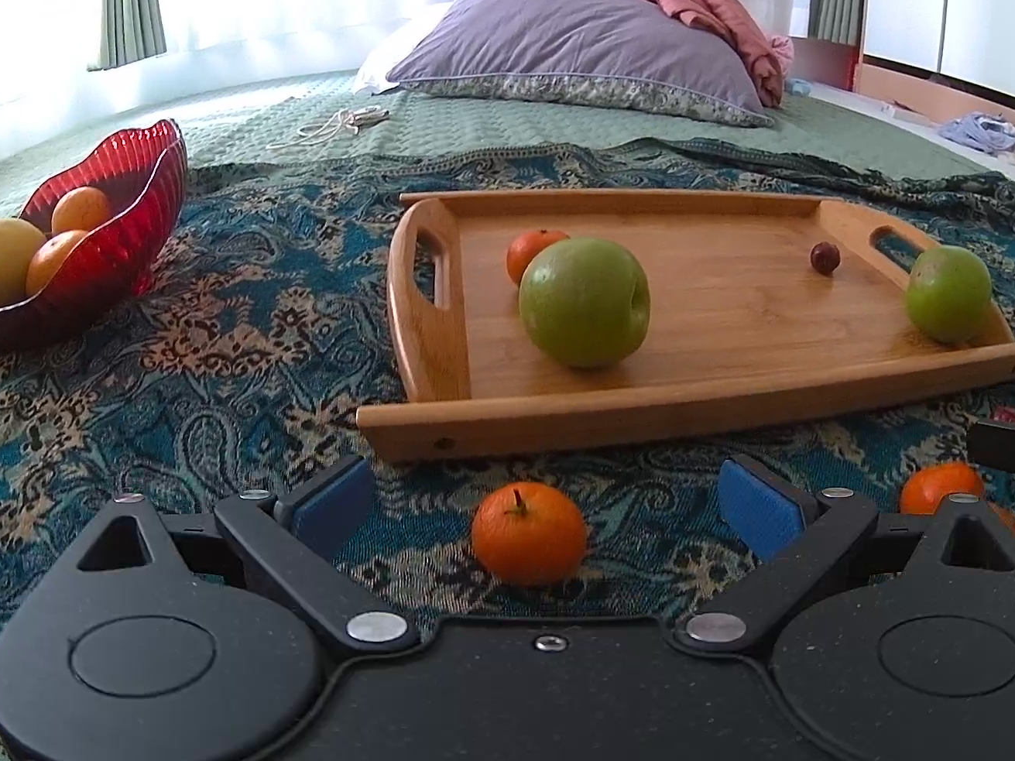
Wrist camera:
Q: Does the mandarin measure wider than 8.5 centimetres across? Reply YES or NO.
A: NO.
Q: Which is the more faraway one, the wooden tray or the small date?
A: small date
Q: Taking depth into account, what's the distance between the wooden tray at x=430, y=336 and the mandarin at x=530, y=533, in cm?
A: 11.2
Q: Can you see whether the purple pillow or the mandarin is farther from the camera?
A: purple pillow
